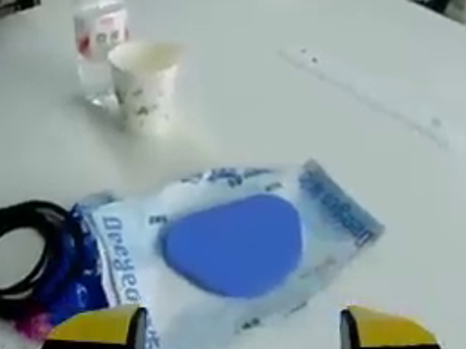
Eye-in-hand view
Switching sharp focus from the blue-and-white pack to the cup, should the focus distance move farther or nearer?
(1) nearer
(2) farther
2

Should I tell a person facing the camera to turn to their left from the bottle seen at (102, 11) to find the blue-and-white pack?
(1) no
(2) yes
2

Suppose the cup and the blue-and-white pack were aligned directly in front of the lens, one behind the other. Which would hide the other, the blue-and-white pack or the cup?
(1) the cup
(2) the blue-and-white pack
2

Seen from the reverse side of a transparent slide of this photo, which side of the blue-and-white pack is the bottle seen at (102, 11) on: left or right?
(1) right
(2) left
1

Does a band rising from the image's bottom edge touch the blue-and-white pack before it touches the bottle seen at (102, 11)?
(1) no
(2) yes
2

Which of the cup or the blue-and-white pack would be the wrong answer to 'which is smaller in real life?'
(1) the cup
(2) the blue-and-white pack
2

